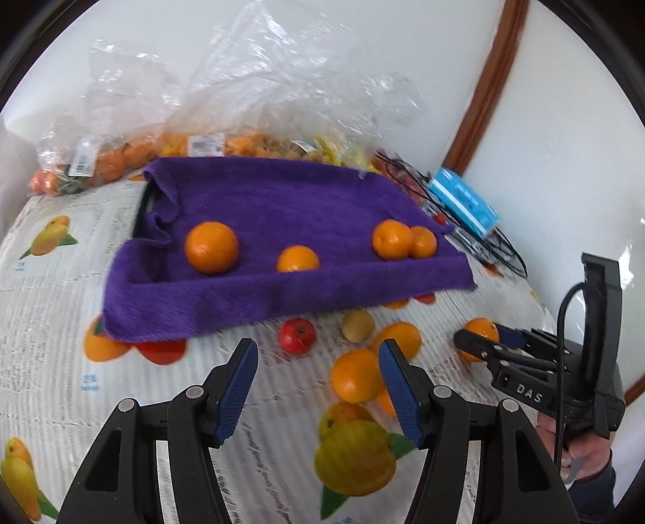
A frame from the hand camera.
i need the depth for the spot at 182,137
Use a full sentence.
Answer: Seen from the camera, the spot at 182,137 lies at a depth of 27.3 centimetres.
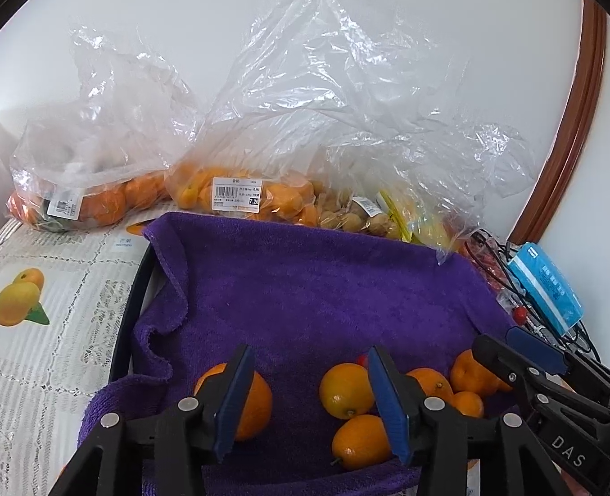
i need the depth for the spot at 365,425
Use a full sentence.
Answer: Seen from the camera, the spot at 365,425 lies at a depth of 11.7 centimetres.
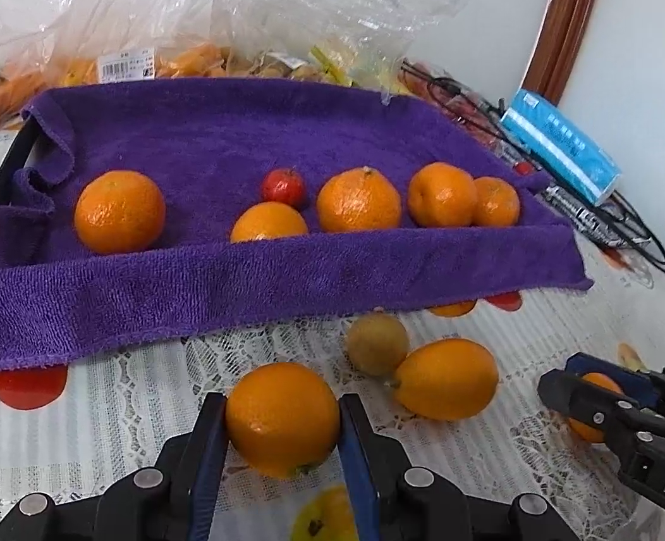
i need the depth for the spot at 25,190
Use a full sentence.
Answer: Seen from the camera, the spot at 25,190 lies at a depth of 14.2 centimetres.
